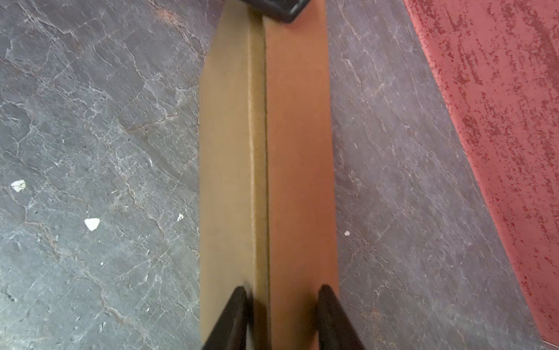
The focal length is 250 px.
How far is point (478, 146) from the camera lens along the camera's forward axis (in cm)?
43.6

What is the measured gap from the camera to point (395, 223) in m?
0.336

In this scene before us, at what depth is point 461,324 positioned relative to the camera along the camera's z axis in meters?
0.387

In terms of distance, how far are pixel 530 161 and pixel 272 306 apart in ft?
1.622

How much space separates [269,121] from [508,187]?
1.714 ft

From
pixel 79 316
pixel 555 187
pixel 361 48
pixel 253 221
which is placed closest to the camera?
pixel 253 221

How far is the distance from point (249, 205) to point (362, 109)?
10.78 inches

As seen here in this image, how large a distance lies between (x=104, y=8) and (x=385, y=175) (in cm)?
33.3

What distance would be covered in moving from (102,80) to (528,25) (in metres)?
0.483

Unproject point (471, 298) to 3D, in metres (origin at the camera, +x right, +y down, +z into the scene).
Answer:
(0.294, 0.175, 0.403)

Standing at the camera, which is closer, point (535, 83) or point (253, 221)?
point (253, 221)

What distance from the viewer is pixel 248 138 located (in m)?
0.088

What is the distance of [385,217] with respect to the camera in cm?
32.8

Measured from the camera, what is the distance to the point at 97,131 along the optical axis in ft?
0.617

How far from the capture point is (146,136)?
0.204m

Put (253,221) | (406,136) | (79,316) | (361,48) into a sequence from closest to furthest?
(253,221), (79,316), (361,48), (406,136)

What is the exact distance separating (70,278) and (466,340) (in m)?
0.492

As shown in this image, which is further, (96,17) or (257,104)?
(96,17)

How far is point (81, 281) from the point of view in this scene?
18.1 cm

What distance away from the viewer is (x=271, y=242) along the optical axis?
0.084 m

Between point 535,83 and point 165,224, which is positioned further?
point 535,83

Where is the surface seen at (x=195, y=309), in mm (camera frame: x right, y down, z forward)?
(-69, 102, 216)

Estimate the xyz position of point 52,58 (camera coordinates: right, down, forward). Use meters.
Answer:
(-0.163, -0.079, 0.177)
